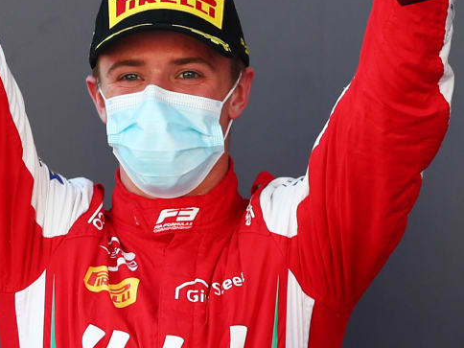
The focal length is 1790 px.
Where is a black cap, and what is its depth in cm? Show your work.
Position in the image: (171, 8)
Edges: (101, 2), (237, 13)
Apparent size = √((237 − 101)² + (13 − 2)²) = 136 px
Real size ≈ 16.1 cm
Depth = focal length × real size ÷ apparent size = 1790 × 16.1 ÷ 136 = 211.9 cm
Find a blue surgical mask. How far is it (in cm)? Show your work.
Position in the image: (165, 138)
Edges: (106, 129), (223, 146)
Apparent size = √((223 − 106)² + (146 − 129)²) = 118 px
Real size ≈ 13.7 cm
Depth = focal length × real size ÷ apparent size = 1790 × 13.7 ÷ 118 = 207.8 cm
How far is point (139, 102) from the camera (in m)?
2.07
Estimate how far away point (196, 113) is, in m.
2.08
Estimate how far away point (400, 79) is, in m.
1.93
